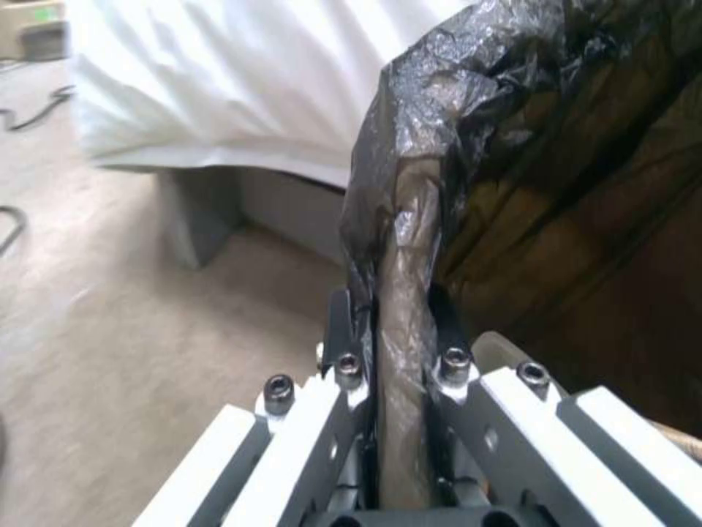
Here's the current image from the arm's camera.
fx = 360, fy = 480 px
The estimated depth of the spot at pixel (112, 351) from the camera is 0.533 metres.
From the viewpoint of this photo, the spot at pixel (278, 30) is 0.362 metres away.
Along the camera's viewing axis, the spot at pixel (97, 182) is 0.830 metres out.
